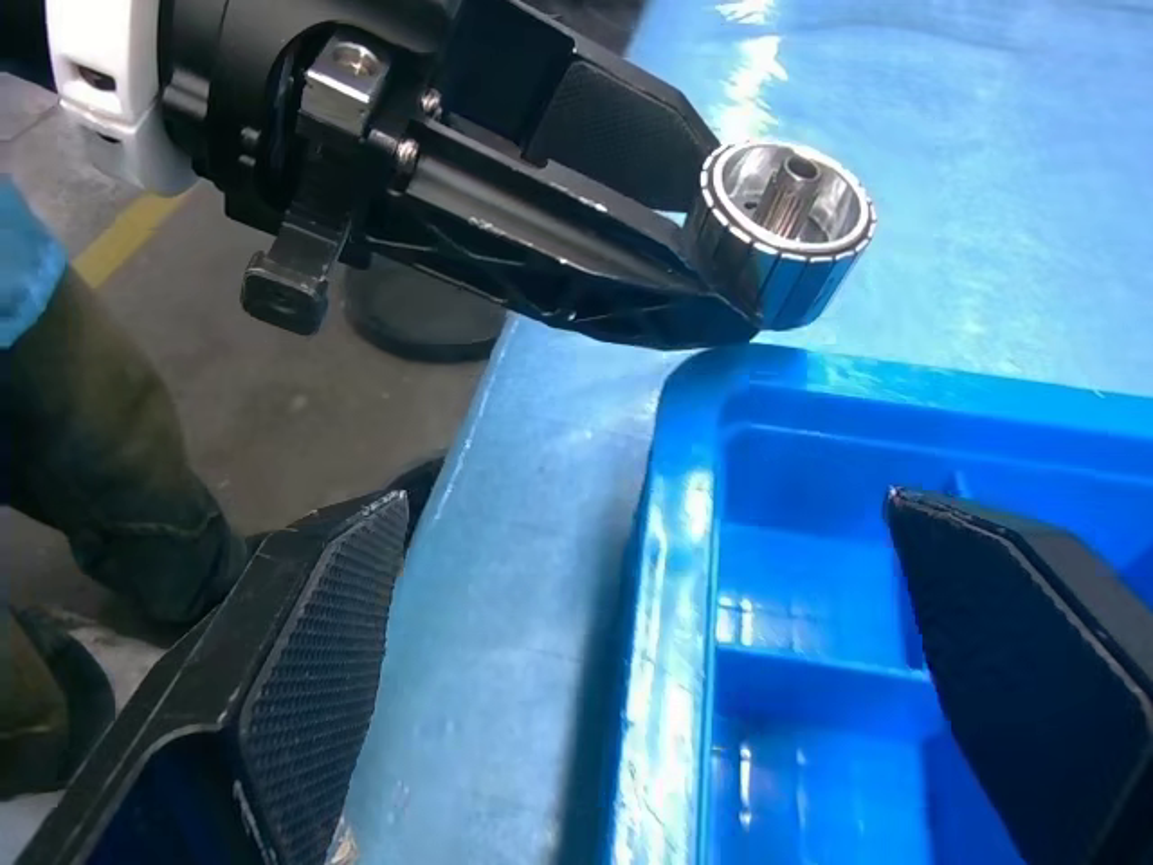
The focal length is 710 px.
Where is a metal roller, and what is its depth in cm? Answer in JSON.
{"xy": [782, 220], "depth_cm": 12.7}
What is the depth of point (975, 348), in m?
0.259
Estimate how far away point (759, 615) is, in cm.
18.2
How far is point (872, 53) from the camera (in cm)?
37.0
